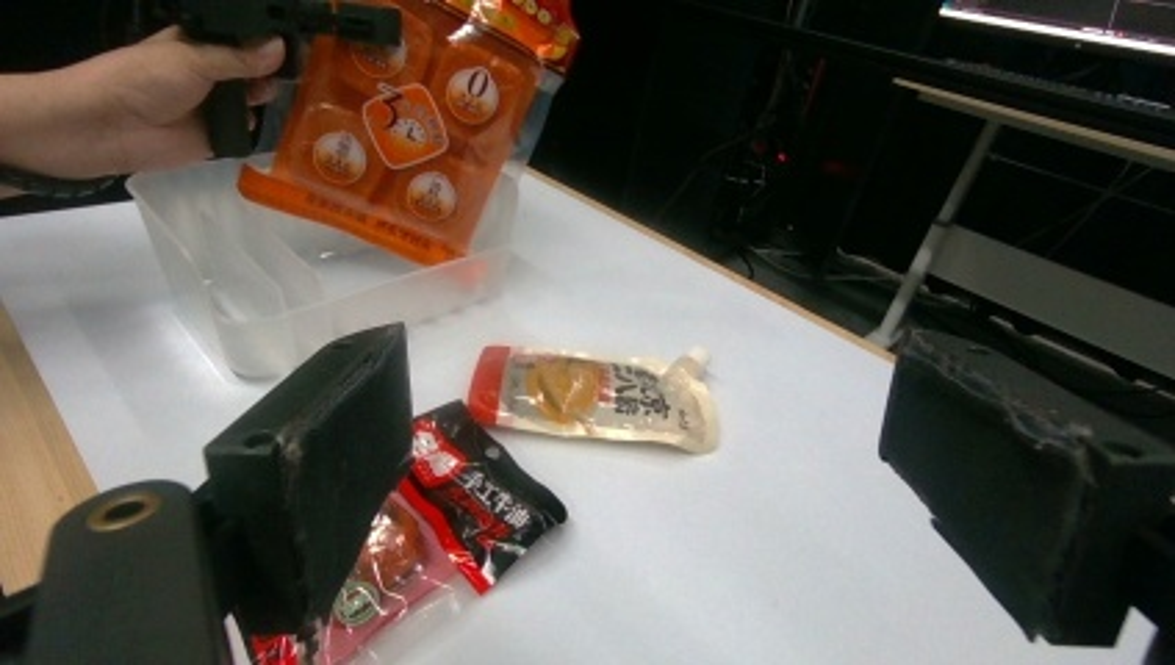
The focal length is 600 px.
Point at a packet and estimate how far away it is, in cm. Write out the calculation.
Location: (561, 394)
Opposite edges: (469, 398), (710, 401)
Apparent span = sqrt((710 - 469)^2 + (401 - 398)^2) = 241 px
Actual span: about 16.1 cm
Distance from the camera = focal length * actual span / apparent span = 600 * 16.1 / 241 = 40.1 cm
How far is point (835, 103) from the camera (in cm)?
184.6
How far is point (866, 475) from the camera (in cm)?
39.1
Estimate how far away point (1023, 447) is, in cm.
6.7
